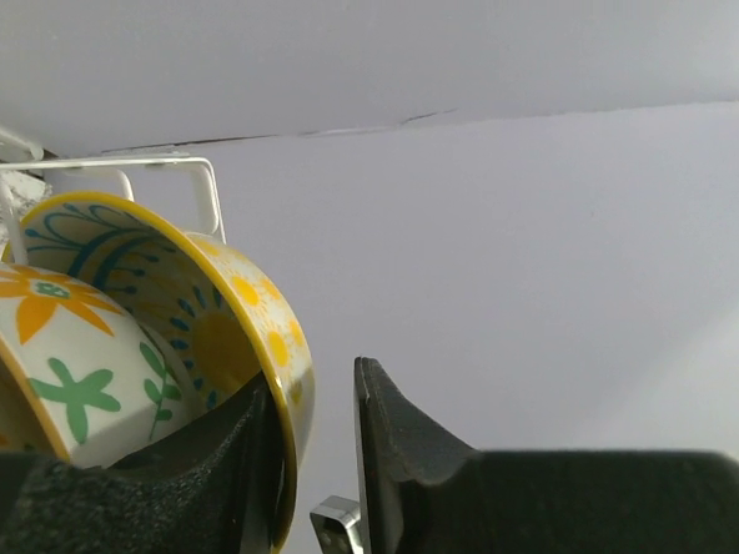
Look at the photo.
Relative to the jaws, the side-to-side position of the cream flowered bowl near <54, 362> is 47 millimetres left.
